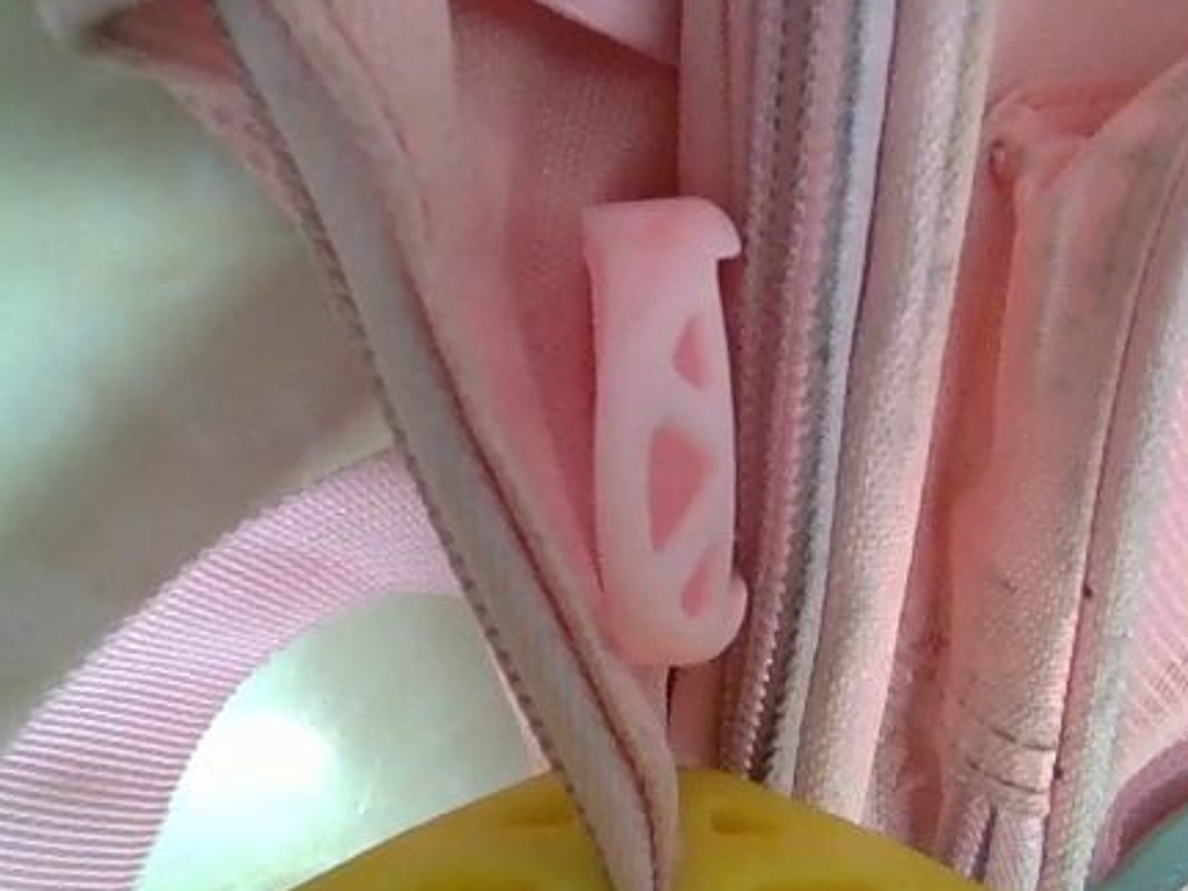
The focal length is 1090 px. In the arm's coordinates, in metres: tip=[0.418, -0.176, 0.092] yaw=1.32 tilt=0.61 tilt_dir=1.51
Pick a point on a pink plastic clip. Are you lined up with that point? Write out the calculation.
Pink plastic clip: at (668, 431)
Where the gripper would land if lowered vertically: (337, 515)
Error right in the image ~ 0.002 m
Error up in the image ~ 0.036 m
Image right, in the arm's axes = (cos(yaw), sin(yaw)) = (cos(1.32), sin(1.32)) = (0.248, 0.969)
Image up, in the arm's axes = (-sin(yaw), cos(yaw)) = (-0.969, 0.248)
Move = error right * image right + error up * image up = 0.002 * (0.248, 0.969) + 0.036 * (-0.969, 0.248) = (-0.034, 0.011) m
New position = tip + move = (0.418, -0.176) + (-0.034, 0.011) = (0.384, -0.165) m
Length of the move = sqrt((-0.034)**2 + 0.011**2) = 0.036 m
Lined up (within 0.02 m)? 0.036 >= 0.02, so no
